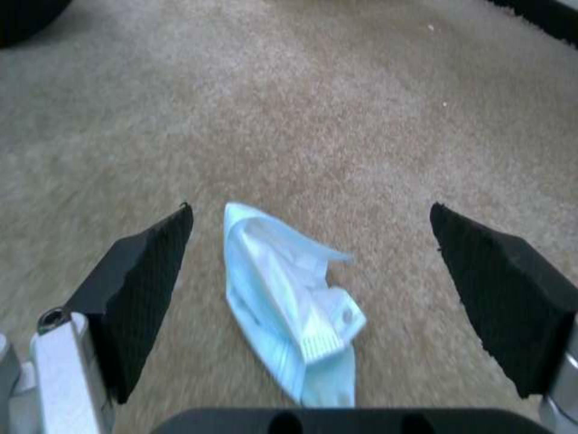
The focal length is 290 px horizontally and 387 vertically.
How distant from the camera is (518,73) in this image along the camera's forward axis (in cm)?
52.7

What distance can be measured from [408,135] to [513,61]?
39.6cm

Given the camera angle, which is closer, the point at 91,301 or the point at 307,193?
the point at 91,301

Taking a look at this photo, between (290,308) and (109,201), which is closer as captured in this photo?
(290,308)

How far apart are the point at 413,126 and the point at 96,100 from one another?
34.1 cm

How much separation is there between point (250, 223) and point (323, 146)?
15.9cm

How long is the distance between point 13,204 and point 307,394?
0.21 m

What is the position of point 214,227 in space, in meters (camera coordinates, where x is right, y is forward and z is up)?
(-0.057, 0.218, -0.007)

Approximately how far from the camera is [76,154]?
0.753ft

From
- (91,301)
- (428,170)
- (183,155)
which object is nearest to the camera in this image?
(91,301)

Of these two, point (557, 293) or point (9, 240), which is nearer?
point (557, 293)

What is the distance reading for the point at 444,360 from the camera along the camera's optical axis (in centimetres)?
19.5

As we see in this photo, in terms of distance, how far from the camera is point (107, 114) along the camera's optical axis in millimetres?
262

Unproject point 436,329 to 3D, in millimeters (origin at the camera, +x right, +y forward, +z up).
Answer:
(105, 207, -61)

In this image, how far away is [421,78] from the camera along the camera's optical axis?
0.43 m

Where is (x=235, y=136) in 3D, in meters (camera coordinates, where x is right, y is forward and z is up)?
(-0.053, 0.280, 0.056)

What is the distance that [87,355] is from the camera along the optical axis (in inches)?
2.53

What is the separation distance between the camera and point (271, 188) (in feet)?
0.82

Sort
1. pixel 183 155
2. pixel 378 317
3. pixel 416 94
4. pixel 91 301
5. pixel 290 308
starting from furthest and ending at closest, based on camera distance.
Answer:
pixel 416 94, pixel 183 155, pixel 378 317, pixel 290 308, pixel 91 301

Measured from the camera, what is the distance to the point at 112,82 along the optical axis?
0.951 ft

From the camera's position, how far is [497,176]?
0.33 m

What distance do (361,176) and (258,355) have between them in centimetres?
17.2

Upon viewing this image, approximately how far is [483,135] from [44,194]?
0.46 metres
